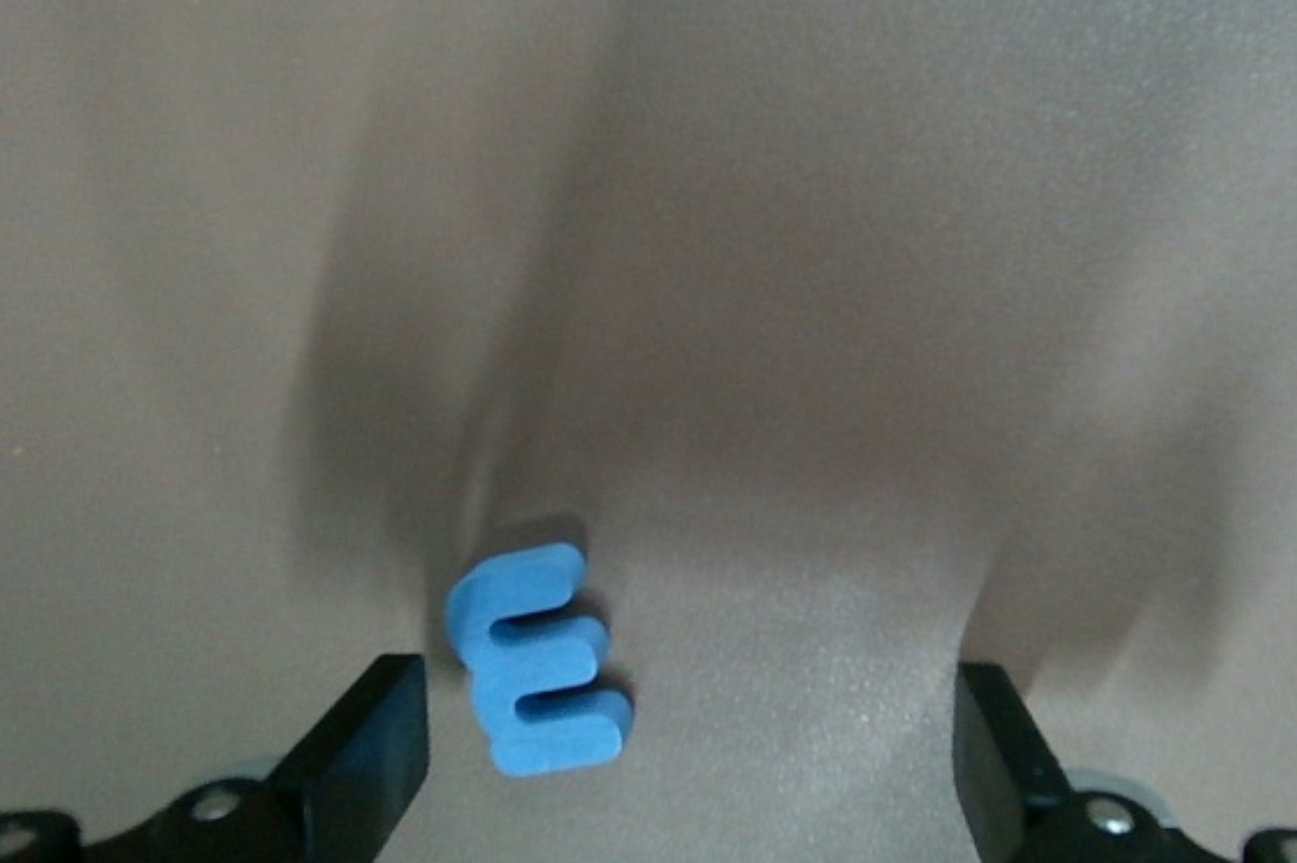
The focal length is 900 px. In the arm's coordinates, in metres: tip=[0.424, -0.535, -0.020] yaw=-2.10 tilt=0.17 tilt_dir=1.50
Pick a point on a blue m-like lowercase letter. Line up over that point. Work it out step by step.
Blue m-like lowercase letter: at (532, 657)
Going straight down, the gripper lands at: (693, 707)
Offset right in the picture ≈ -0.022 m
Offset up in the picture ≈ 0.017 m
Picture right, in the arm's axes = (cos(yaw), sin(yaw)) = (cos(-2.10), sin(-2.10)) = (-0.505, -0.863)
Picture up, in the arm's axes = (-sin(yaw), cos(yaw)) = (0.863, -0.505)
Move = offset right × picture right + offset up × picture up = -0.022 × (-0.505, -0.863) + 0.017 × (0.863, -0.505) = (0.026, 0.010) m
Target = tip + move = (0.424, -0.535) + (0.026, 0.010) = (0.450, -0.525) m
Distance to move = √(0.026² + 0.010²) = 0.028 m
Lined up before moving (within 0.02 m)? 0.028 ≥ 0.02, so no
